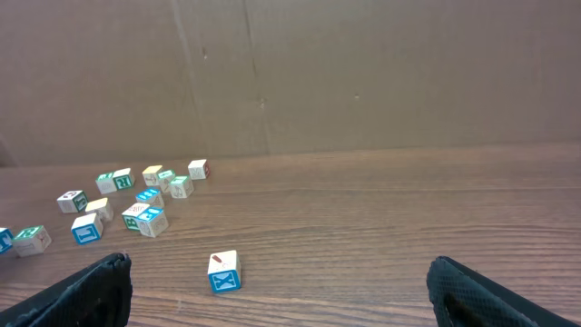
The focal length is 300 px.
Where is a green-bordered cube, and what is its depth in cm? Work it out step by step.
Location: (180, 185)
Edges: (170, 186), (192, 186)
Apparent size = 192 - 170 = 22 px
Actual size ~ 3.9 cm
Depth = focal length * actual size / apparent size = 300 * 3.9 / 22 = 53.2 cm
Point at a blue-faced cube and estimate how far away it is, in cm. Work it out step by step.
Location: (87, 225)
Edges: (83, 216), (91, 240)
Apparent size = sqrt((91 - 83)**2 + (240 - 216)**2) = 25 px
Actual size ~ 3.8 cm
Depth = focal length * actual size / apparent size = 300 * 3.8 / 25 = 45.6 cm
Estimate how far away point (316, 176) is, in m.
0.54
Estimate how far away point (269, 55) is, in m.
0.56
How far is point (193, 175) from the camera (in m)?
0.58
